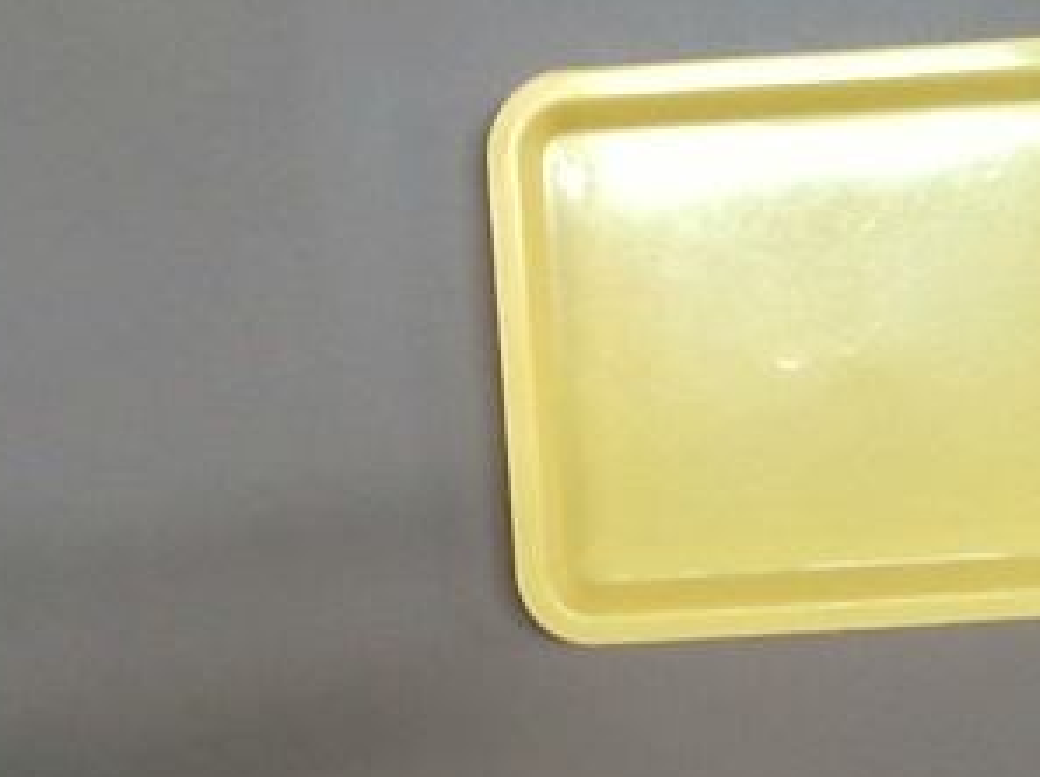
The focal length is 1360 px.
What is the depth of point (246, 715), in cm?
68.9
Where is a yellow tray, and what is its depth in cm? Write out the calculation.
Position in the image: (863, 337)
Opposite edges: (854, 53), (889, 629)
Apparent size = sqrt((889 - 854)^2 + (629 - 53)^2) = 577 px
Real size: about 26.5 cm
Depth = focal length * real size / apparent size = 1360 * 26.5 / 577 = 62.5 cm
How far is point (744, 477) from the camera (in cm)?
66.2
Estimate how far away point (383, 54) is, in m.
0.623
